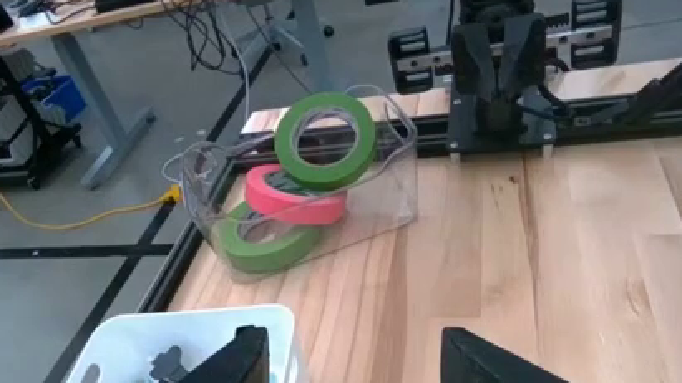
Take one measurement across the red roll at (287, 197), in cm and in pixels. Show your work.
True size ~ 11.4 cm
Edge pixels: (246, 180), (338, 218)
Size in the image = sqrt((338 - 246)**2 + (218 - 180)**2) = 100 px
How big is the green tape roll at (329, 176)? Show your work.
True size ~ 11.8 cm
Edge pixels: (276, 141), (375, 141)
Size in the image = 375 - 276 = 99 px
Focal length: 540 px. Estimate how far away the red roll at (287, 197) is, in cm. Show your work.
Depth = focal length * true size / size in the image = 540 * 11.4 / 100 = 61.6 cm
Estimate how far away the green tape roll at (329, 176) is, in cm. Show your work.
Depth = focal length * true size / size in the image = 540 * 11.8 / 99 = 64.4 cm
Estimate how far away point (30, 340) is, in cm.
197.2
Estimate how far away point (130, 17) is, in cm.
200.9
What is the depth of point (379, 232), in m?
0.613
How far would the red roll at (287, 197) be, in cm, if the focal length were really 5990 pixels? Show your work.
Depth = focal length * true size / size in the image = 5990 * 11.4 / 100 = 682.9 cm
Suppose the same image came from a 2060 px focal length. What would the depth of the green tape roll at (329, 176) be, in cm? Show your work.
Depth = focal length * true size / size in the image = 2060 * 11.8 / 99 = 245.5 cm
